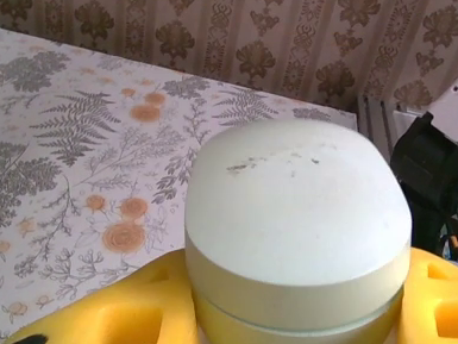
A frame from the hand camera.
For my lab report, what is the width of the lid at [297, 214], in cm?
Something like 3.7 cm.
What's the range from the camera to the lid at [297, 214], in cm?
It's roughly 7.1 cm from the lens.
